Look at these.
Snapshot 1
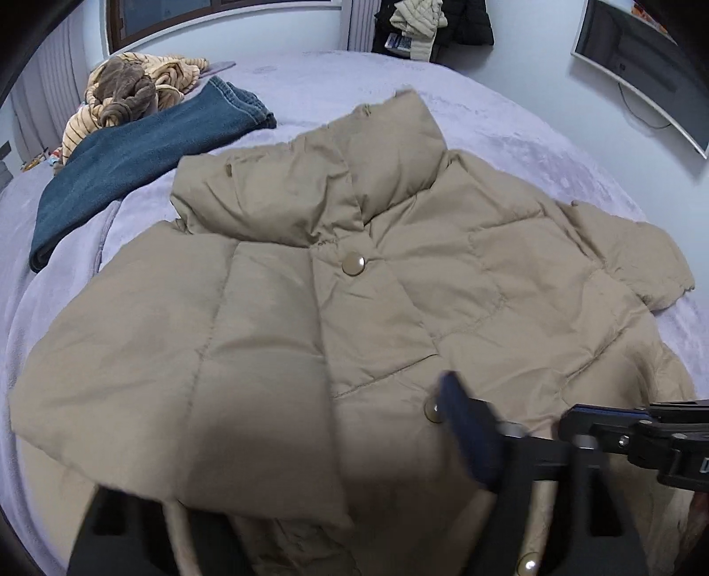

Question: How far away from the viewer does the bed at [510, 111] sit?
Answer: 45.1cm.

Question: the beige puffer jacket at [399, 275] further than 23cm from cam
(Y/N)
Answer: N.

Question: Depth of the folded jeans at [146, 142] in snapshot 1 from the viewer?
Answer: 26.7cm.

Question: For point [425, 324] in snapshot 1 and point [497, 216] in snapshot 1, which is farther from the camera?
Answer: Point [497, 216] in snapshot 1.

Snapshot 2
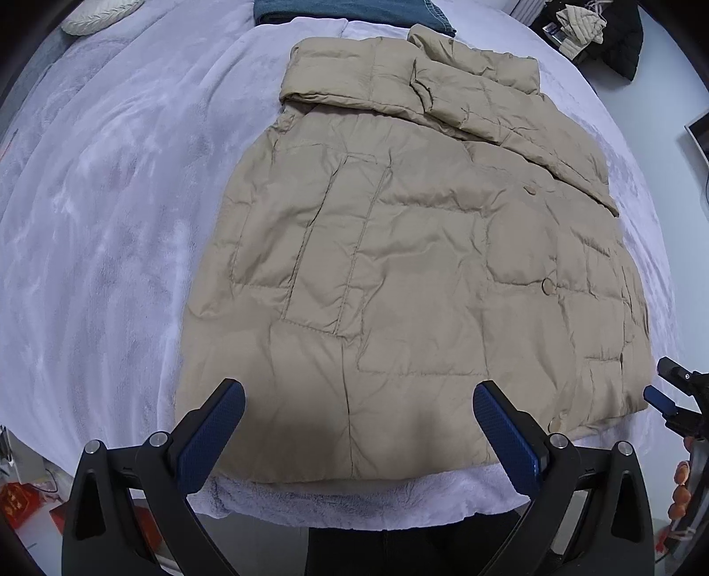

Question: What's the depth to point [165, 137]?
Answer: 19.5cm.

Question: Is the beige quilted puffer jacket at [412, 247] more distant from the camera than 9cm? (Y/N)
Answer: Y.

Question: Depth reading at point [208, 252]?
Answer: 17.0cm.

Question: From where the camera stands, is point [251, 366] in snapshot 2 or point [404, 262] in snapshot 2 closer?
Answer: Point [251, 366] in snapshot 2.

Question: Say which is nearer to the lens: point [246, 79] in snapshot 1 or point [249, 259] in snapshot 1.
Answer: Point [249, 259] in snapshot 1.

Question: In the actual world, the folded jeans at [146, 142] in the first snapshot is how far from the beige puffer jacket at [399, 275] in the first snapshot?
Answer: 42.1cm.

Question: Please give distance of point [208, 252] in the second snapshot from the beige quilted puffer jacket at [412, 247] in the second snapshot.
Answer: 14.8cm.

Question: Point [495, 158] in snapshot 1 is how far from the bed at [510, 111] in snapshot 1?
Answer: 35.6cm.

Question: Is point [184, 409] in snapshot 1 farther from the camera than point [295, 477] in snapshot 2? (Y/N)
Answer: N.

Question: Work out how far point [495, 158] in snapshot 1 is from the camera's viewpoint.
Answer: 28.9cm.

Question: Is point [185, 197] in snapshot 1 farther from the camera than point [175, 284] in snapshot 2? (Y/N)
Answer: N.

